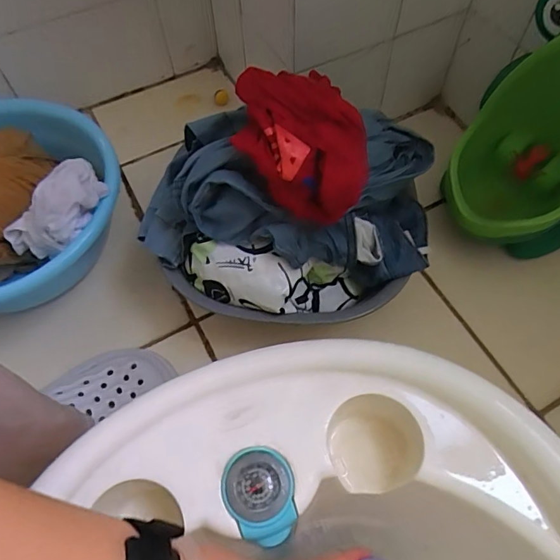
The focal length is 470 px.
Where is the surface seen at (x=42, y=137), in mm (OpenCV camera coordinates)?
(-327, -196, 641)

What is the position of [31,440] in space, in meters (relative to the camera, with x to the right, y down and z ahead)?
(-0.192, 0.124, 0.364)

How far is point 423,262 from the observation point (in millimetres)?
521

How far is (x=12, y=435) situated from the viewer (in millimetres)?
346

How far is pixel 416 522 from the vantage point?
17.10 inches

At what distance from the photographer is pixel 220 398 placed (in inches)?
14.01

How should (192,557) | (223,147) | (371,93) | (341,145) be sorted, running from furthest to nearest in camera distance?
(371,93)
(223,147)
(341,145)
(192,557)

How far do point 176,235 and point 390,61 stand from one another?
1.358 ft

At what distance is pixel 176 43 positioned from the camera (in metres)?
0.877

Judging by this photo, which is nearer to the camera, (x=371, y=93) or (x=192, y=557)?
(x=192, y=557)

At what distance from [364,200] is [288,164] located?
0.117m

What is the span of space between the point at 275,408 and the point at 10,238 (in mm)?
420

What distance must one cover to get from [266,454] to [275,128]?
0.262m

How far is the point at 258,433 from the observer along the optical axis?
1.139ft

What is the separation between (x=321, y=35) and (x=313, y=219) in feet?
0.944

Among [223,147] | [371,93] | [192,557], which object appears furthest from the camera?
[371,93]

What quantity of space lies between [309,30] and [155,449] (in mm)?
506

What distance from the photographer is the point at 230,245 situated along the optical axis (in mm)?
481

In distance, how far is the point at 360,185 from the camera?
1.370 feet

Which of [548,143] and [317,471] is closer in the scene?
[317,471]

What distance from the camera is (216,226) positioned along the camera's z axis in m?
0.478

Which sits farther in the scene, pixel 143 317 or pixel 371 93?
pixel 371 93

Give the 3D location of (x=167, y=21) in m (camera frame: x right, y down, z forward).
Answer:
(-0.197, -0.452, 0.810)
